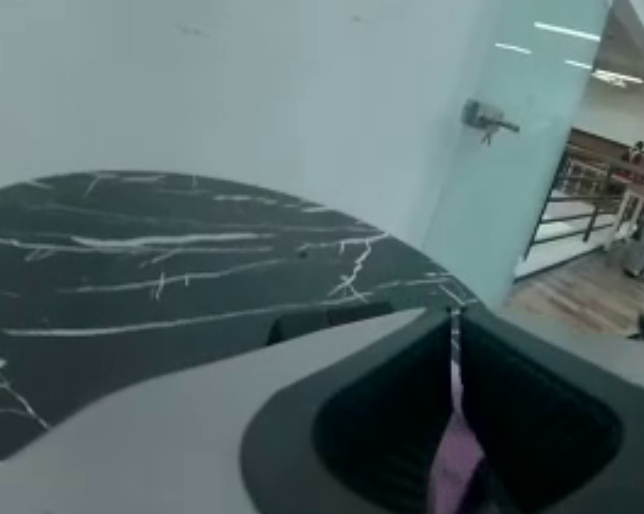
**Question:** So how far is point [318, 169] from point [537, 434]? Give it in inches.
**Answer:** Approx. 35.5 inches.

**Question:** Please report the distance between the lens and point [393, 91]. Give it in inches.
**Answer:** Approx. 36.0 inches.

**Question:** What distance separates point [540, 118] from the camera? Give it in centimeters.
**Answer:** Approx. 125.3 centimeters.

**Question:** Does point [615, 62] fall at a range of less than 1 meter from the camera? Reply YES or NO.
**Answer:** NO.

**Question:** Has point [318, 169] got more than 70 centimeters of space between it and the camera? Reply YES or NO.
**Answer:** YES.

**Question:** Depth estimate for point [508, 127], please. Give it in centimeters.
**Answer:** Approx. 90.5 centimeters.

